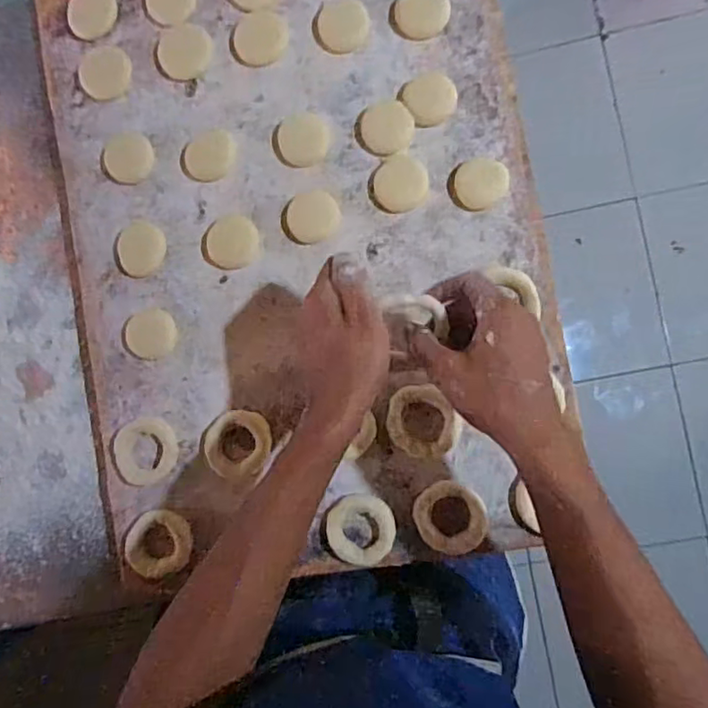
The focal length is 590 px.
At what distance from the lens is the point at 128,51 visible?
54.4 cm

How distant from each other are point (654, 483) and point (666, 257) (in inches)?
20.37

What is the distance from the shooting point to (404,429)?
20.01 inches

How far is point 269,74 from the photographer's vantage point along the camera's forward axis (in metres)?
0.54

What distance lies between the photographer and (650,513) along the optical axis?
142.2cm

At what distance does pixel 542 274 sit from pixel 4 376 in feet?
1.69

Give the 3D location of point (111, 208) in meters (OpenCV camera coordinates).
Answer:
(-0.227, -0.136, 0.537)

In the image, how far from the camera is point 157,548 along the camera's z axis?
1.665 ft

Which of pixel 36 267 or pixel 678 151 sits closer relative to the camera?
pixel 36 267

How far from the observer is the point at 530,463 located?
0.38m

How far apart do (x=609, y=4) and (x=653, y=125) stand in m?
0.30

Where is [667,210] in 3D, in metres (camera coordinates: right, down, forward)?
(0.702, -0.322, 1.418)

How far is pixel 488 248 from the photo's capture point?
0.53 metres

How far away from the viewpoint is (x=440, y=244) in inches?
20.81

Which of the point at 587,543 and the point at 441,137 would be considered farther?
the point at 441,137

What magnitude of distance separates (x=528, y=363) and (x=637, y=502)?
4.012 feet

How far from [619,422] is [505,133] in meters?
1.08

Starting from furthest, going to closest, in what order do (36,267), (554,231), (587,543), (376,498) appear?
1. (554,231)
2. (36,267)
3. (376,498)
4. (587,543)

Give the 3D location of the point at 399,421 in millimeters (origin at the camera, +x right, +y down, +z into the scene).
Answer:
(37, 58, 505)

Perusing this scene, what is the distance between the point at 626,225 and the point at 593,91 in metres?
0.34

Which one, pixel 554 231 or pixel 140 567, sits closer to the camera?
pixel 140 567

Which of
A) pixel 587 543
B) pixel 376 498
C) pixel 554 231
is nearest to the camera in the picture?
pixel 587 543

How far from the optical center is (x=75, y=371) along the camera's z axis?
557 mm
